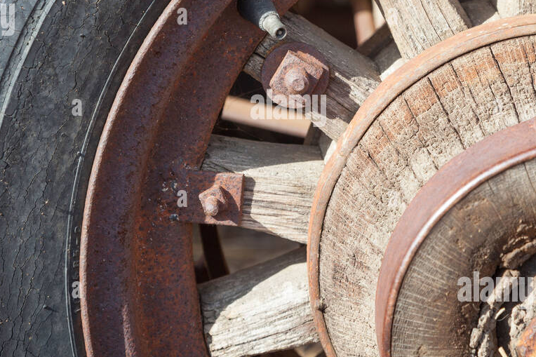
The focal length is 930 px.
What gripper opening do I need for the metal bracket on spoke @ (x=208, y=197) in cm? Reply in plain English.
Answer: Roughly 2.9 centimeters.
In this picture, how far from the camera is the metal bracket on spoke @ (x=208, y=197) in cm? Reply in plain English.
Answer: It's 52.6 centimeters away.
